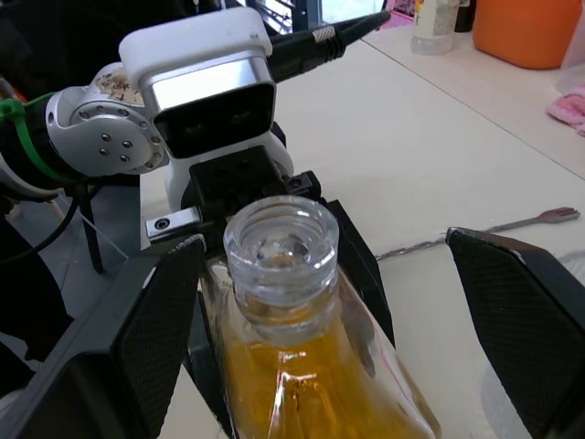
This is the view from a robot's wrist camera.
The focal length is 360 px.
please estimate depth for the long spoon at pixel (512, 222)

I'd estimate 28 cm.

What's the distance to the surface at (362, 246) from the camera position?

The depth is 14 cm.

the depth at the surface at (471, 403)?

The depth is 19 cm.

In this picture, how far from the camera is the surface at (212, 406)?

11 cm, roughly.

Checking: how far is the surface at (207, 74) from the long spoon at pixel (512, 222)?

Just about 27 cm.

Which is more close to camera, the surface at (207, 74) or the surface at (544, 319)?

The surface at (544, 319) sits closer.

